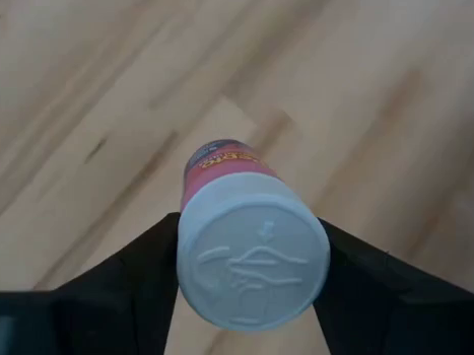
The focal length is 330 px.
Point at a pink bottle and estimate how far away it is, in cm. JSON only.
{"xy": [238, 207], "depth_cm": 7.8}
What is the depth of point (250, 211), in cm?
7.9
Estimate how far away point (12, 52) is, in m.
0.234
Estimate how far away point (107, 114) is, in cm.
25.5
